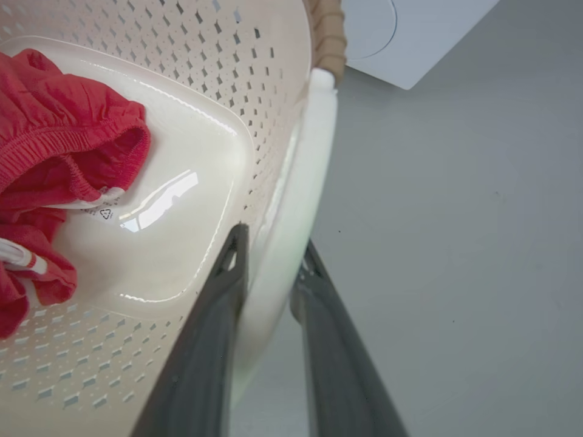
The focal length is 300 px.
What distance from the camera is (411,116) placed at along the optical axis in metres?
0.41

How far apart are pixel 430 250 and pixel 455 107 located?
0.20 m

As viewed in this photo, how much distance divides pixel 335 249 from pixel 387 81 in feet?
0.74

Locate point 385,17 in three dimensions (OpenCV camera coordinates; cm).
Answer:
(9.4, -20.2, 30.6)

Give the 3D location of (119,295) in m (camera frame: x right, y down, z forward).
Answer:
(-0.152, 0.069, 0.252)

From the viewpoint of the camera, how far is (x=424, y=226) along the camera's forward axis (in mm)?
384

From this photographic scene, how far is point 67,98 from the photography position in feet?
0.70

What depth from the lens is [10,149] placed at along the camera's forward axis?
0.18 meters

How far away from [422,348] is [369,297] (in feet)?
0.26

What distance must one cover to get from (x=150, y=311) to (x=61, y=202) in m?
0.12

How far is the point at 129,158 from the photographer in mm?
261

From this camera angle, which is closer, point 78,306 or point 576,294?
point 78,306

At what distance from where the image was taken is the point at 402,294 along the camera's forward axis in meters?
0.36

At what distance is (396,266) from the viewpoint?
0.37 metres

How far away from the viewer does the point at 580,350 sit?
38.0 centimetres

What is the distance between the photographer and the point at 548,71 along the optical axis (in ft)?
1.46

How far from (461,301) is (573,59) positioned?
0.41 m

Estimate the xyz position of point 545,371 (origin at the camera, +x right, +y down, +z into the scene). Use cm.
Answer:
(29.8, 18.0, 36.9)

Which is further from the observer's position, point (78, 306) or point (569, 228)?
point (569, 228)

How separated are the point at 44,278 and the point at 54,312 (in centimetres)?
4.2

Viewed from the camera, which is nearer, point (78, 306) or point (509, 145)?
point (78, 306)
